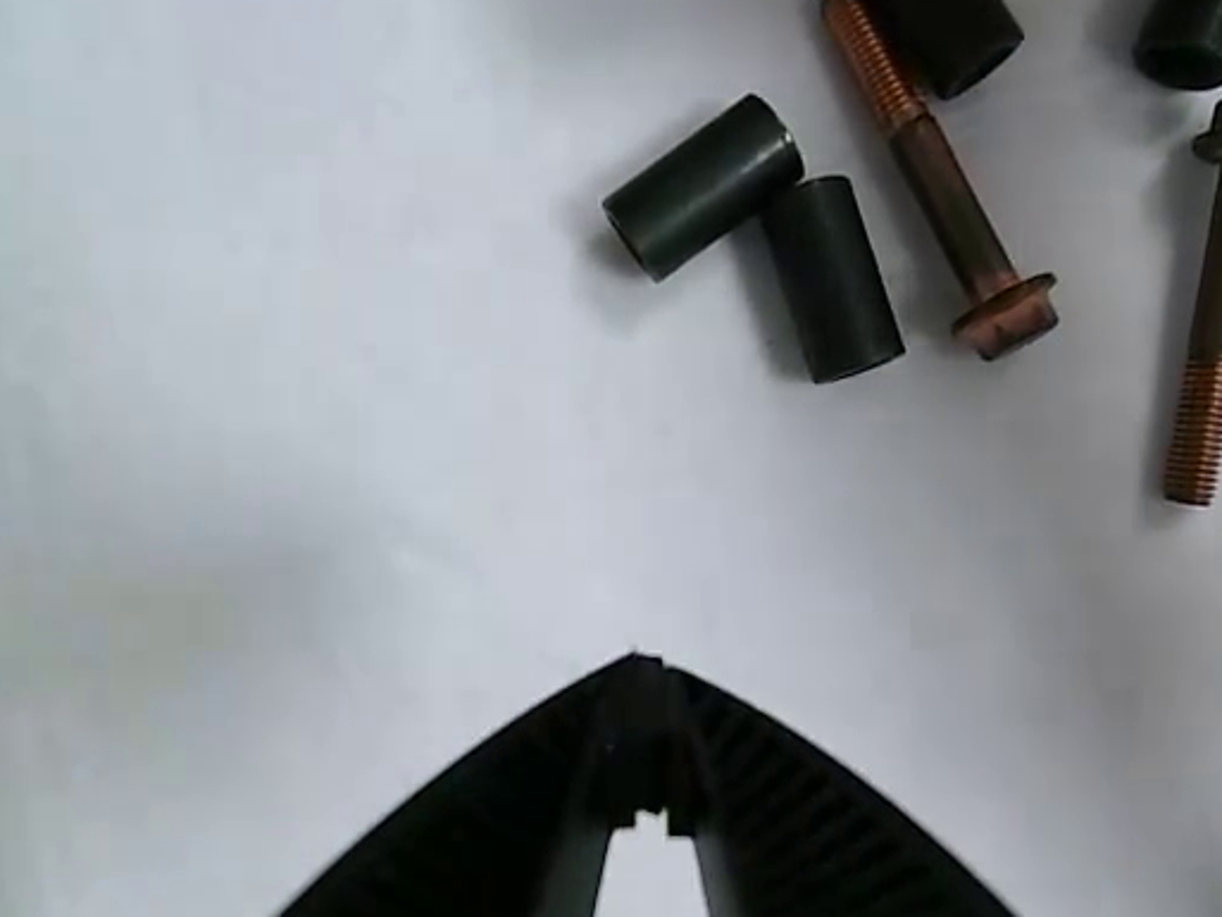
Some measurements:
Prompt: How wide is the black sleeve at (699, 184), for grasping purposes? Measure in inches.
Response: Roughly 0.7 inches.

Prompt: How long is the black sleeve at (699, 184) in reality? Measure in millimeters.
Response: Roughly 36 millimeters.

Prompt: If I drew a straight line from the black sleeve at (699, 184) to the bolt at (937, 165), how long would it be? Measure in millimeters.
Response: Roughly 44 millimeters.

